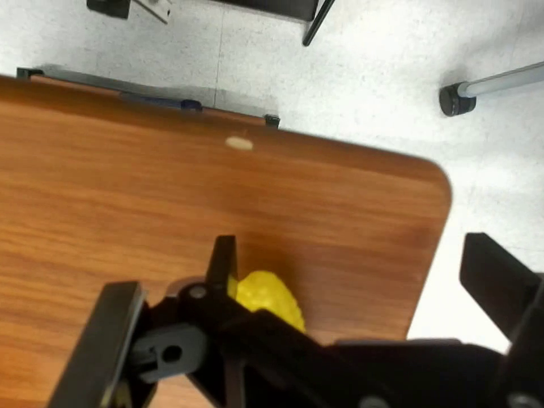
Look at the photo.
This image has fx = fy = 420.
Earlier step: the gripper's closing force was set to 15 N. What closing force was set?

The closing force was set to 15 N.

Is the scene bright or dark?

The scene is bright, with the pale floor especially well lit.

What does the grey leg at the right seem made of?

It seems to be made of metal.

How far are pixel 27,190 and pixel 251,172 from each other, in m? Format: JSON

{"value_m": 0.088}

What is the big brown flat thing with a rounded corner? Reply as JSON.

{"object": "table"}

Judging from the image, how far is pixel 154,289 from the spot near 268,298, in m? Format: JSON

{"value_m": 0.052}

How much greater is the camera distance to pixel 103,75 than to the spot near 268,298, in m? Format: JSON

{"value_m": 0.756}

